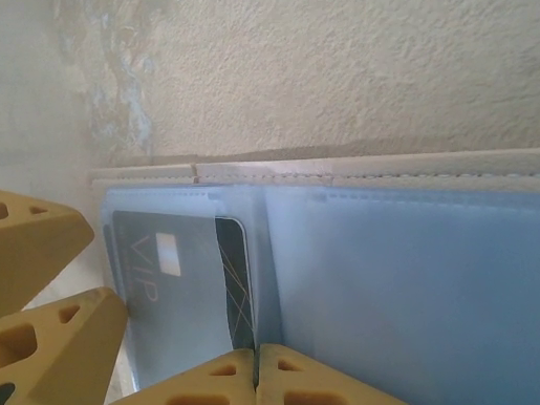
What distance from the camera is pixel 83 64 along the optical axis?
140mm

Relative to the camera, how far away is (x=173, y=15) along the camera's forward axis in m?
0.102

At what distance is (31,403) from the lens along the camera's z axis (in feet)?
0.286

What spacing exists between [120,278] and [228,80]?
88mm

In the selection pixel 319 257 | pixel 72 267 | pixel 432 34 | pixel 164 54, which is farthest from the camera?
pixel 72 267

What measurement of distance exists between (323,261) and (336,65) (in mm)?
37

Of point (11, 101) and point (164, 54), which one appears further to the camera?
point (11, 101)

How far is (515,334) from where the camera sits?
0.061 meters

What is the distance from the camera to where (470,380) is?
0.068 meters

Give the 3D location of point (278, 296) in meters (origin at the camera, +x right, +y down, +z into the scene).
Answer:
(0.002, 0.021, 0.094)

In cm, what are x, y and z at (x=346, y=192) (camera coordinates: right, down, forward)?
(1.4, -0.2, 7.7)

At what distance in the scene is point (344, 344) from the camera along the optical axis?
0.274ft

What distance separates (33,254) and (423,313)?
133 millimetres

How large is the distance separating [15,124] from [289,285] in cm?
18.3

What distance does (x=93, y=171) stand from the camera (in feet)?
0.499

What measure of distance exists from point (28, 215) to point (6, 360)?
5.7 centimetres

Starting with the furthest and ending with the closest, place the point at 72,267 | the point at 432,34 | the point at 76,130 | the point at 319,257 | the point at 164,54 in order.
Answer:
1. the point at 72,267
2. the point at 76,130
3. the point at 164,54
4. the point at 319,257
5. the point at 432,34

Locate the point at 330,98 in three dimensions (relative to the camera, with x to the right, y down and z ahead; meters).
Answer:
(0.011, -0.019, 0.076)

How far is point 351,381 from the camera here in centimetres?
7.4

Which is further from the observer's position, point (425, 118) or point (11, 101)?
point (11, 101)

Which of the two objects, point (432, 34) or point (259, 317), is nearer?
point (432, 34)

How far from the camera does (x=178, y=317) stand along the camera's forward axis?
12.2 centimetres

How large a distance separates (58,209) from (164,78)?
0.227 ft
